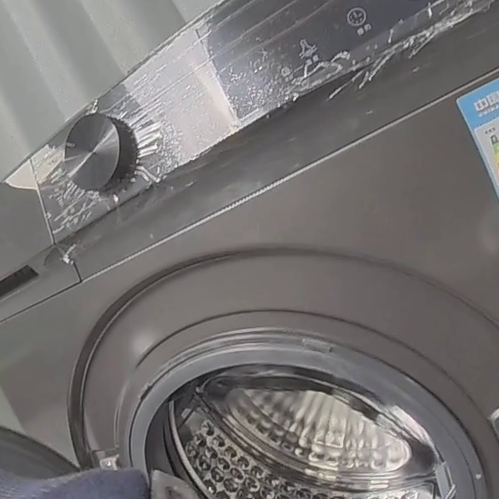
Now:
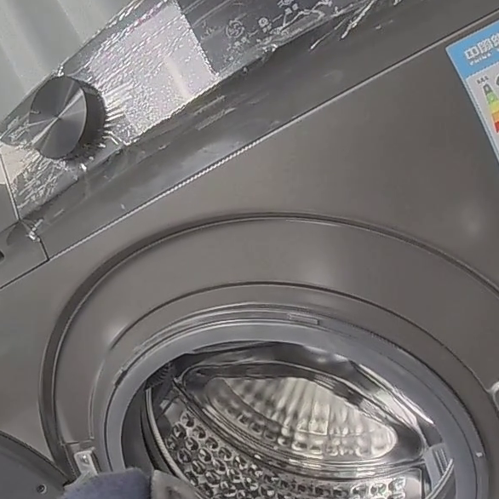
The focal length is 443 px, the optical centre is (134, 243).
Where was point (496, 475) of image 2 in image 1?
[494, 496]
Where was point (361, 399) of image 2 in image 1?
[376, 414]
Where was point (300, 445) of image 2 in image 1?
[316, 456]
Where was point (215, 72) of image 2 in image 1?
[240, 117]
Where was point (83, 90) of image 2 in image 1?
[116, 127]
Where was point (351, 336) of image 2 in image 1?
[361, 363]
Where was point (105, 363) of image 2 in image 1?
[131, 378]
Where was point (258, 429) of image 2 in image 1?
[276, 439]
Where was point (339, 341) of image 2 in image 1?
[350, 366]
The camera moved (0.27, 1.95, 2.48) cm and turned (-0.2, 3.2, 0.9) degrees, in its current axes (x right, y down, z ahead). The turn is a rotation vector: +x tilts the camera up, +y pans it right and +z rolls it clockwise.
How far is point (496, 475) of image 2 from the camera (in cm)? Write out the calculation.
Match in image 1: (494, 496)
Lens distortion: too large to triangulate
Depth ≈ 23.3 cm
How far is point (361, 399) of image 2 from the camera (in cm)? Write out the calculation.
Match in image 1: (376, 414)
Lens distortion: too large to triangulate
Depth ≈ 56.1 cm
